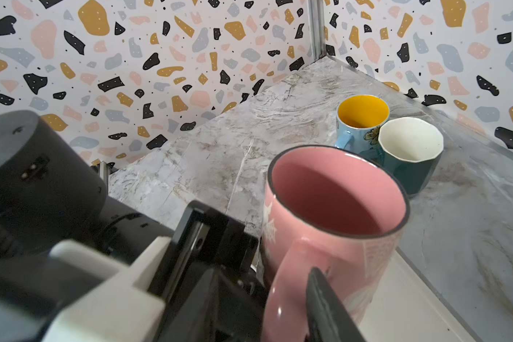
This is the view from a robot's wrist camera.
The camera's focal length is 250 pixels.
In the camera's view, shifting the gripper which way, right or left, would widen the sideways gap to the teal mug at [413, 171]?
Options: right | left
left
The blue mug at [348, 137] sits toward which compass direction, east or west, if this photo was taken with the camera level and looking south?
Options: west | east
west
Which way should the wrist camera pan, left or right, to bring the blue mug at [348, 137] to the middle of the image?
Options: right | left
right
